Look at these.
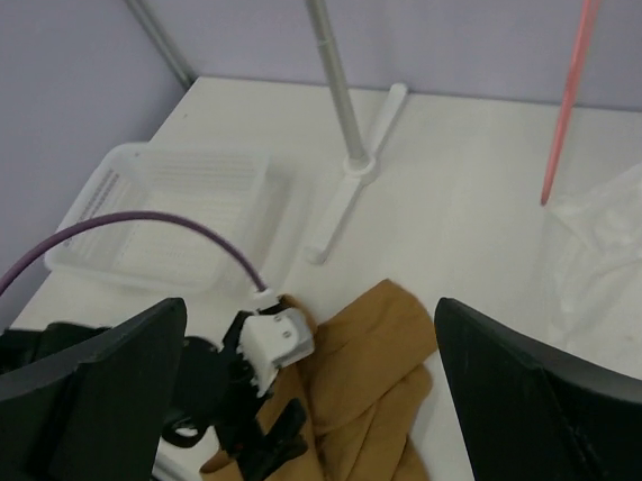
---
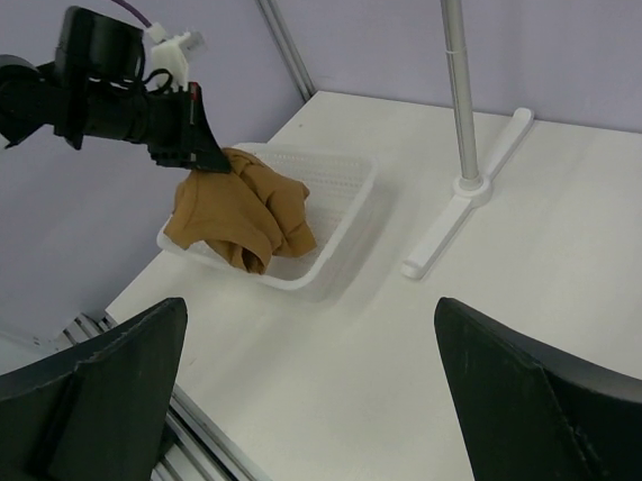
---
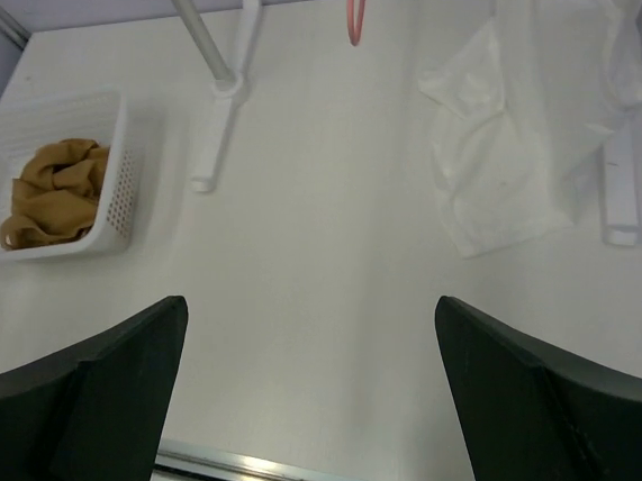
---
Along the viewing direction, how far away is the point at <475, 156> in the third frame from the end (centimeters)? 68.4
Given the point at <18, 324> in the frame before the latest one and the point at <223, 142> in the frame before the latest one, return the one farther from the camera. point at <223, 142> in the frame before the latest one
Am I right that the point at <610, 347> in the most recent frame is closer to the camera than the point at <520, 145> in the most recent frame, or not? yes
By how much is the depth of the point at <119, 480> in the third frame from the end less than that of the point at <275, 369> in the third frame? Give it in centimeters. 42.0
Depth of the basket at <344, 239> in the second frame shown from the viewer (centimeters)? 66.0
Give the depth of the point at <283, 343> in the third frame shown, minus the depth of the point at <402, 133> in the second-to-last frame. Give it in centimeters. -33.8
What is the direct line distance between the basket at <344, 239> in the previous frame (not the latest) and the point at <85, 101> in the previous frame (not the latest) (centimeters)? 37.8
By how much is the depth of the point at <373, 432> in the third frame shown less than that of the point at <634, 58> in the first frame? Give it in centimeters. 11.6
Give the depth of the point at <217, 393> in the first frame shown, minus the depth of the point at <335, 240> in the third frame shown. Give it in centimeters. -24.0
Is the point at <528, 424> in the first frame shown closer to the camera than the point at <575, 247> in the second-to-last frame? yes
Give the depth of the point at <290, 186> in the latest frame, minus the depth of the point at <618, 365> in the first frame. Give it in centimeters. 13.1
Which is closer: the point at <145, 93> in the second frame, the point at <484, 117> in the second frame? point at <145, 93> in the second frame
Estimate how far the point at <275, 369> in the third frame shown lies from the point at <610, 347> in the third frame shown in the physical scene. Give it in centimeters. 35.8
